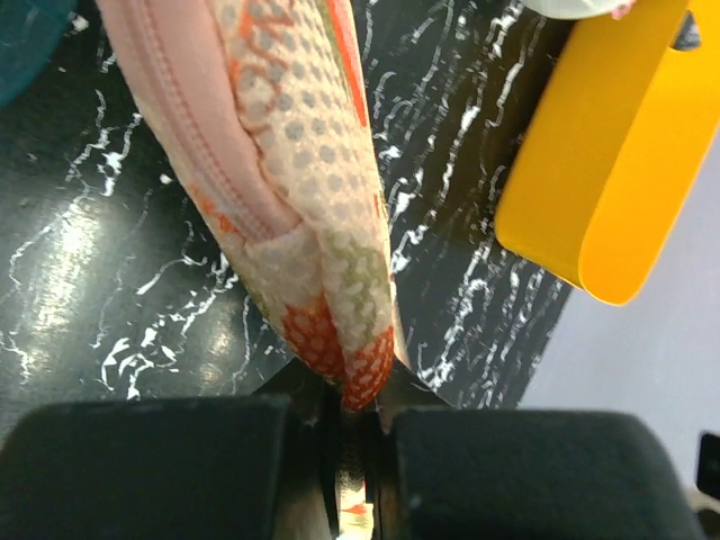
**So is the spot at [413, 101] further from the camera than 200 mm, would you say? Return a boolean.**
True

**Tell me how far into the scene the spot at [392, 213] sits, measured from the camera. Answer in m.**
0.409 m

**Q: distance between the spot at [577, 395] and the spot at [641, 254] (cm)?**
27.0 cm

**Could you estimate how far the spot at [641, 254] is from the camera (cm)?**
53.9 cm

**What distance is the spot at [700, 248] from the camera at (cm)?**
62.7 cm

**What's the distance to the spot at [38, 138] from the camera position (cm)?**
23.5 cm

